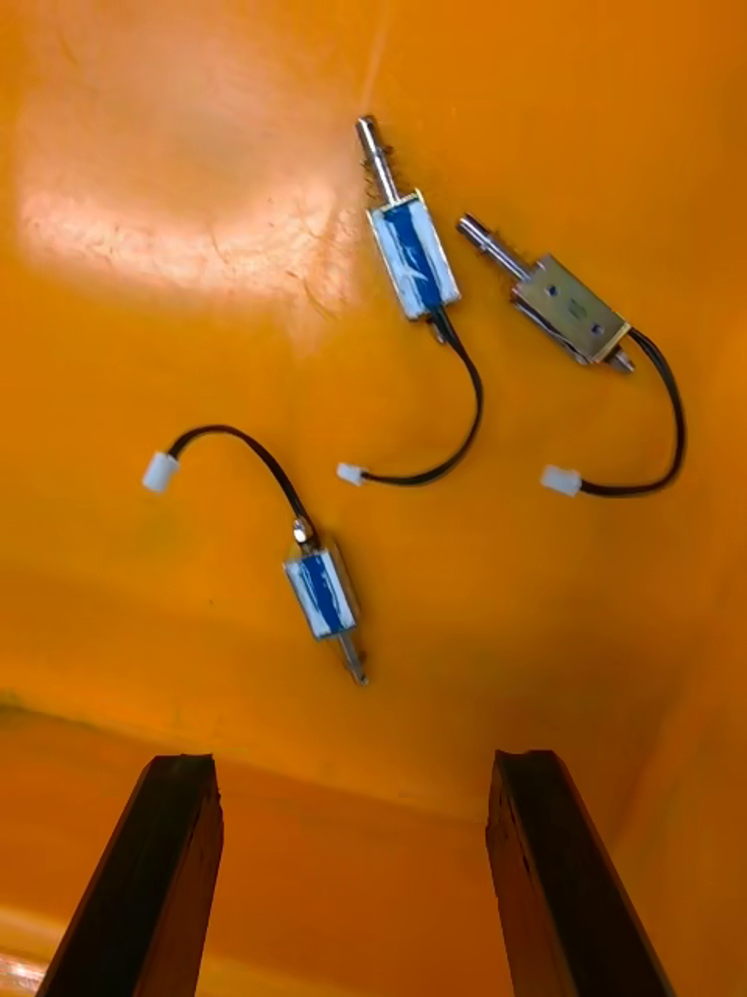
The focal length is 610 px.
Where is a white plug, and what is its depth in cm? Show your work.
Location: (159, 472)
Opposite edges: (152, 489), (169, 455)
Size in the image = √((169 - 152)² + (489 - 455)²) = 38 px
Real size ≈ 1.2 cm
Depth = focal length × real size / size in the image = 610 × 1.2 / 38 = 19.3 cm
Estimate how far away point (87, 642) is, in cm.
21.1
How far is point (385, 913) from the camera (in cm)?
18.3
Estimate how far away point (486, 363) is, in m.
0.181
